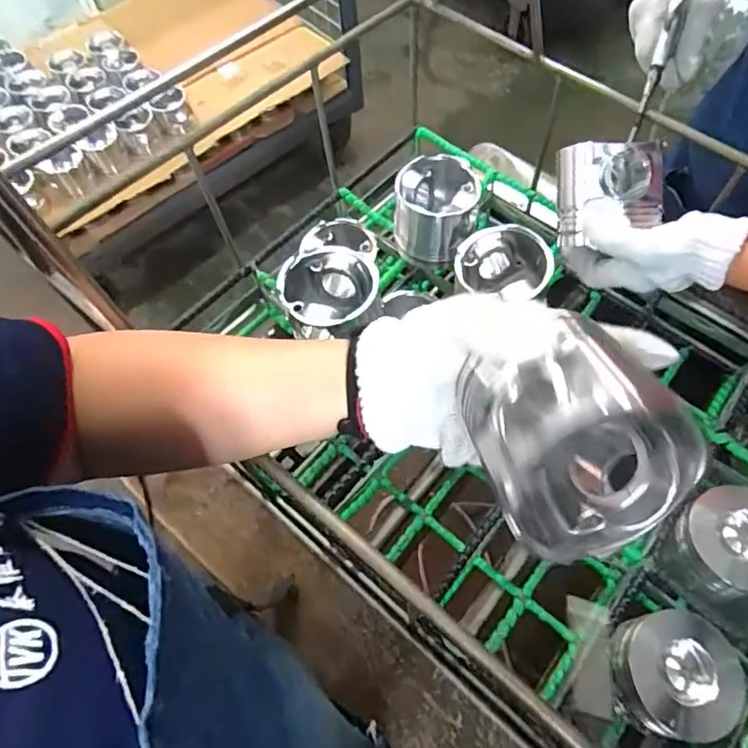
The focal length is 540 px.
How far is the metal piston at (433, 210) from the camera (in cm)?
62.1
